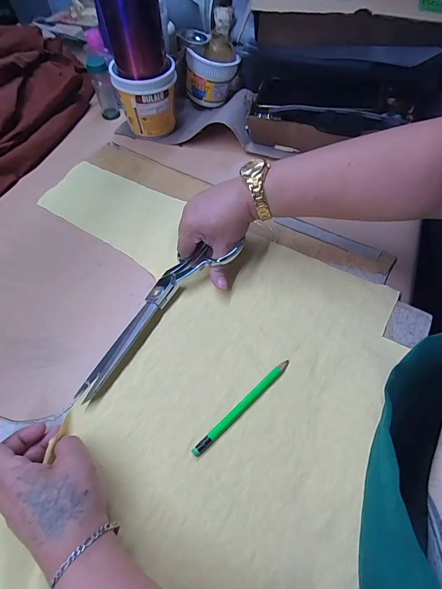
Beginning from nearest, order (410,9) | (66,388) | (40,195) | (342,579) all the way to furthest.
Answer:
(342,579)
(66,388)
(410,9)
(40,195)

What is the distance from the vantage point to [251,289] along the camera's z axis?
1.199 ft

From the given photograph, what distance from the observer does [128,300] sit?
0.365 metres

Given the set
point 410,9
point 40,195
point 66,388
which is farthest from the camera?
point 40,195

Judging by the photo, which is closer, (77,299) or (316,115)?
(77,299)

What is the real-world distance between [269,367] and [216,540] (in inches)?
5.74

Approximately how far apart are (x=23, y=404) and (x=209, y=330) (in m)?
0.192

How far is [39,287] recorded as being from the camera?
0.371 meters

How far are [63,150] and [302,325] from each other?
1.505ft

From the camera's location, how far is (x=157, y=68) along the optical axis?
45.3 cm

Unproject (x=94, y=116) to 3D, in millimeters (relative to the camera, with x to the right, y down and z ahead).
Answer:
(-219, -307, 547)

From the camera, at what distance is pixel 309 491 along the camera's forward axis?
10.20 inches

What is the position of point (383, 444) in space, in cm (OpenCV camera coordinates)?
(7.9, 7.3, 15.4)

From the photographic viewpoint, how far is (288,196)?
310 mm

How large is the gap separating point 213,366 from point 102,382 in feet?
0.349

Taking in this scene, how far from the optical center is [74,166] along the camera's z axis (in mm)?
481

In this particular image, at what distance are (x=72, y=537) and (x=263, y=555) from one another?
0.138 meters

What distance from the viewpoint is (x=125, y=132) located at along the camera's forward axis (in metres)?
0.523

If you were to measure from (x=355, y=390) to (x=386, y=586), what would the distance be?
6.66 inches

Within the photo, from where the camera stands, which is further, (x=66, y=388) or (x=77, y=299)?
(x=77, y=299)

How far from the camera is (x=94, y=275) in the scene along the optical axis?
0.383m

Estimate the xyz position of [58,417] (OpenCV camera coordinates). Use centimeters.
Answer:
(-14.8, 11.2, 29.2)

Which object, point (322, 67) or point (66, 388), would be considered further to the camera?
point (322, 67)
